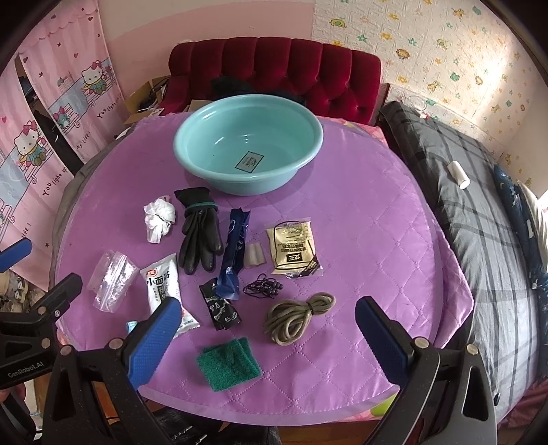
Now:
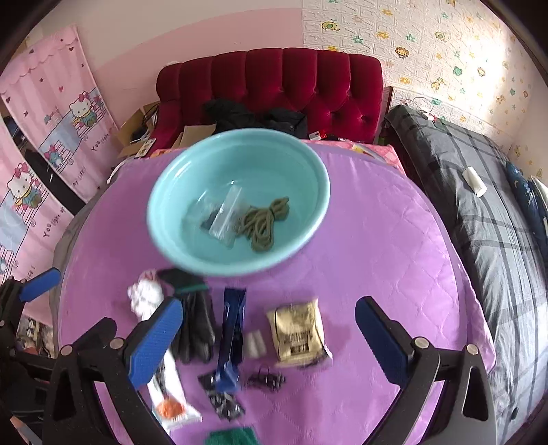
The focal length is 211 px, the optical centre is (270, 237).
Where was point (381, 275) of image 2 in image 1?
[362, 212]
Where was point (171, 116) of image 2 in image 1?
[180, 89]
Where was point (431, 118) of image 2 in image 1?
[423, 116]
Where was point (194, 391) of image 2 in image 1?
[194, 300]
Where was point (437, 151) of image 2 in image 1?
[425, 144]
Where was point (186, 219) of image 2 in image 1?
[204, 155]
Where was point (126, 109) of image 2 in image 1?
[135, 80]
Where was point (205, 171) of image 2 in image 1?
[221, 123]
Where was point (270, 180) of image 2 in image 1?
[274, 135]
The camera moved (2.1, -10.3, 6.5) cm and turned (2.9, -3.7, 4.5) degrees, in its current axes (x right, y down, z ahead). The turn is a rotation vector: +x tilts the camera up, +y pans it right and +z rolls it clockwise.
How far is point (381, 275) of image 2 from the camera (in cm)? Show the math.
Same point in image 1: (362, 212)
Lens distortion: too large to triangulate
Depth by eye ≈ 29.1 cm
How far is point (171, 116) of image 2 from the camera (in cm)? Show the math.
Same point in image 1: (180, 89)
Lens distortion: too large to triangulate
Depth by eye ≈ 94.9 cm
